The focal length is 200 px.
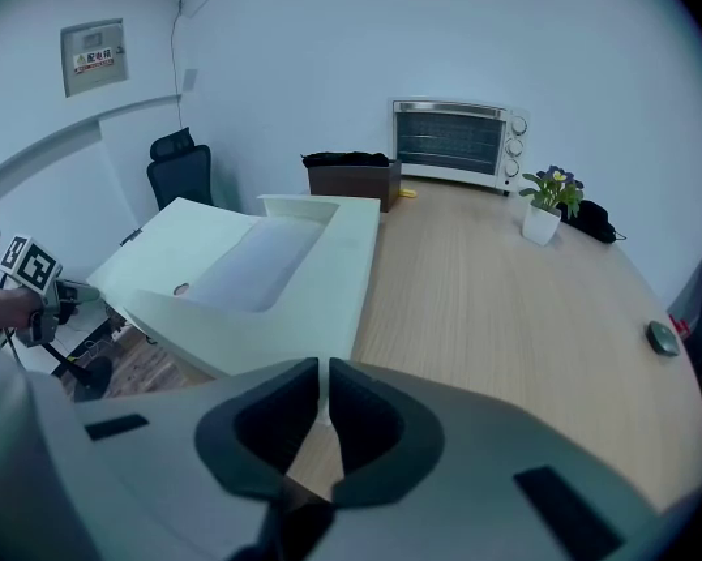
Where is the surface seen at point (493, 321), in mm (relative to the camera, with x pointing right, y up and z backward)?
(157, -47, -195)

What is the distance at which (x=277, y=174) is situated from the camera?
108.8 cm

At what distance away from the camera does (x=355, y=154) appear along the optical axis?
0.433m

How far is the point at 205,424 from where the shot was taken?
44 mm

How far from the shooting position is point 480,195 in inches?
20.29

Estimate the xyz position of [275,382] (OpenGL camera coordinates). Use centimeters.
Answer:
(-3.2, -4.6, -7.8)

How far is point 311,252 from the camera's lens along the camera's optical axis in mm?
189

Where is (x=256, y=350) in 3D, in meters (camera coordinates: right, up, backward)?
(-0.062, -0.048, -0.118)

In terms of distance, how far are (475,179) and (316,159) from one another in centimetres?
48.2

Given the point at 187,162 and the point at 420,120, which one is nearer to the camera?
the point at 420,120

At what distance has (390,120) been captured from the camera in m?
0.500

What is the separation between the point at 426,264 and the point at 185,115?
2045 mm

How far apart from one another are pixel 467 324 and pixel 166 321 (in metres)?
0.284

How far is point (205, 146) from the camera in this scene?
0.869m

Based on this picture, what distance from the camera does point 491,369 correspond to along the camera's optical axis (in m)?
0.156

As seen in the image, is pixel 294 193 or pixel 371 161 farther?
pixel 294 193

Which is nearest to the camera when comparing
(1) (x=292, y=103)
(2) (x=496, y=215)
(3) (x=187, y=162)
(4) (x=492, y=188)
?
(2) (x=496, y=215)

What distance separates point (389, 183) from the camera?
14.62 inches

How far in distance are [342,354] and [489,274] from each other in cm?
24.4

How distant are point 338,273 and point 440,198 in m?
0.446

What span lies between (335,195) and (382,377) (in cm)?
41.9

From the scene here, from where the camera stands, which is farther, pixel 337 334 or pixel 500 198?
pixel 500 198

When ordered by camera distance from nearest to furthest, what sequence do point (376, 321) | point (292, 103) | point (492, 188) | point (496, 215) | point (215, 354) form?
point (215, 354) → point (376, 321) → point (496, 215) → point (492, 188) → point (292, 103)
